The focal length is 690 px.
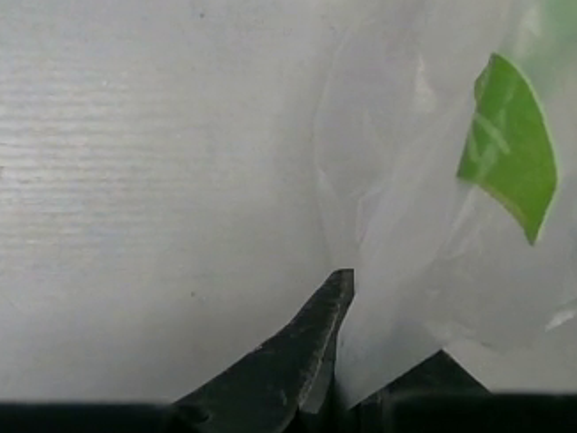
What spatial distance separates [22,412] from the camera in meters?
0.036

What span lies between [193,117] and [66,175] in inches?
1.49

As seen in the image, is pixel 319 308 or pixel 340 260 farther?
pixel 340 260

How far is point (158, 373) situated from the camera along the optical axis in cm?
19.4

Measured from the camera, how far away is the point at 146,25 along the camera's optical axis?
201mm

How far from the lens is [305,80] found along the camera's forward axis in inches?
8.49

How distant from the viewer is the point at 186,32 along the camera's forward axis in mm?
205

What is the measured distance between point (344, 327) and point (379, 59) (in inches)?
5.12

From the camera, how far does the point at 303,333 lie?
111mm

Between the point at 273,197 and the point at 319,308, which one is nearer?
the point at 319,308

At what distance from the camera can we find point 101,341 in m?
0.190

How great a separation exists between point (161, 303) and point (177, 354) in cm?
1.5

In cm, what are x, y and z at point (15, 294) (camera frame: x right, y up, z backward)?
(-6.8, -2.0, -18.5)

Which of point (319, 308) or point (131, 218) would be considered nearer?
point (319, 308)

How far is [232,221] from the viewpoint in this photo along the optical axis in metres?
0.205

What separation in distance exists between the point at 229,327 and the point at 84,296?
40 mm

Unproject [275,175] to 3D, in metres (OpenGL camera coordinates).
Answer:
(-0.003, 0.012, -0.210)
